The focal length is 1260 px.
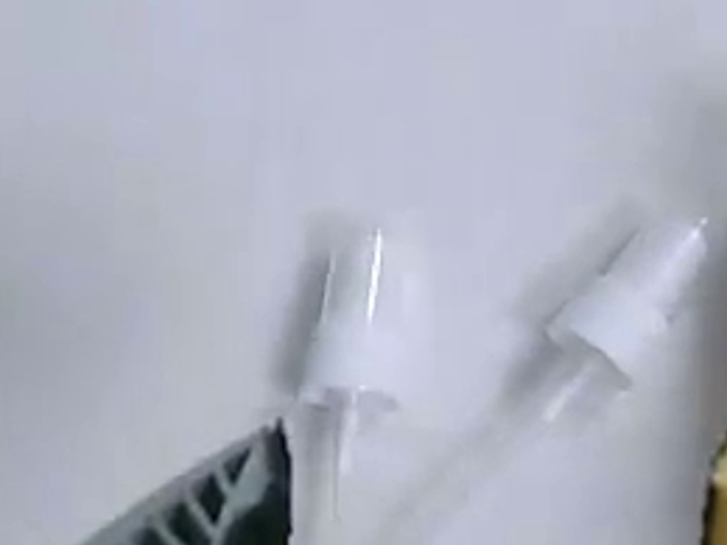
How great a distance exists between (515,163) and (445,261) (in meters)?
0.031

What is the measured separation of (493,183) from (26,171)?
120mm

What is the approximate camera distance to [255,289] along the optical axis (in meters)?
0.310

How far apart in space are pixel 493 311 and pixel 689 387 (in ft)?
0.159

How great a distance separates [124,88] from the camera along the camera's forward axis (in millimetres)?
331

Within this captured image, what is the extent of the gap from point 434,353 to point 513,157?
0.054m

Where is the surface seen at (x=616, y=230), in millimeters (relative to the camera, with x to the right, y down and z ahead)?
(62, -10, 305)

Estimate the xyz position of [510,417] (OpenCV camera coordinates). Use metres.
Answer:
(0.034, 0.034, 0.293)

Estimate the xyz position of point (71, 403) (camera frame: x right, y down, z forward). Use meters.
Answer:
(-0.070, 0.032, 0.306)

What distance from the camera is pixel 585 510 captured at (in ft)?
0.937

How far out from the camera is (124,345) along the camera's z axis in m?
0.309

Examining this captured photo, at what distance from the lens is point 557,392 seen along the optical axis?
0.965 feet

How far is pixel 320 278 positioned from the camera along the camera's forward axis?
0.309 meters

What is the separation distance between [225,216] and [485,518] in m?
0.098

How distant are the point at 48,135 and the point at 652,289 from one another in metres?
0.159

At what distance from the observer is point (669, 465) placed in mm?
287

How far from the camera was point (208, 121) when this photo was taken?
326mm

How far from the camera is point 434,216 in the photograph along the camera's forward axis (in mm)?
311
